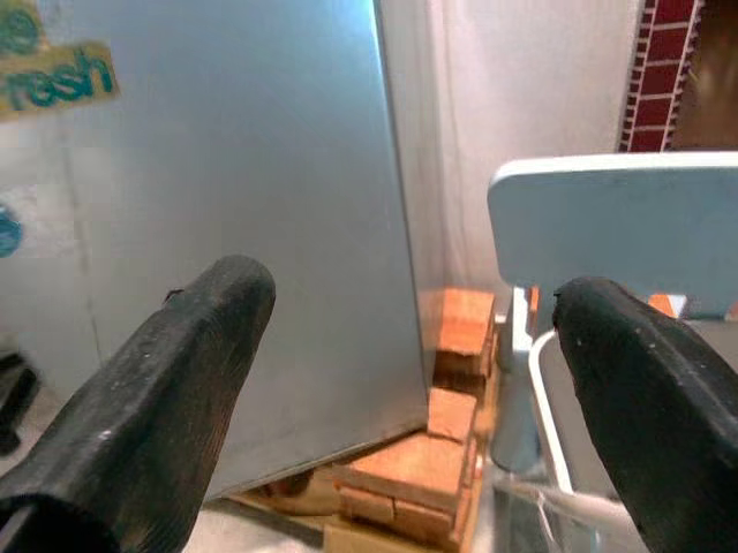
<question>Check whether the distance from the camera to point (x=394, y=86) is below 30 inches.</question>
<answer>Yes</answer>
<question>Is point (x=212, y=293) farther from the camera than point (x=181, y=111)?</question>
<answer>No</answer>
<question>How far away does point (x=483, y=110) sit from the point where this was shot in inches? No need to be exact. Leave out the unit.</question>
<answer>32</answer>
<question>distance from camera to point (x=652, y=348) in inches? No need to be exact. Leave out the unit.</question>
<answer>3</answer>
<question>What's the depth of point (x=436, y=461) in this frame in inches? No need to be exact. Leave out the unit.</question>
<answer>27</answer>
<question>quick q: point (x=703, y=307) under 50 inches from the cam?</question>
<answer>Yes</answer>
<question>Determine the distance from point (x=703, y=307) to point (x=181, y=111). Report lengths in inches. No need to be exact. Leave out the unit.</question>
<answer>24</answer>
<question>Kindly provide the distance between point (x=394, y=86) and point (x=212, y=293). Report lengths in inches. No need to be exact. Leave out the unit.</question>
<answer>15</answer>
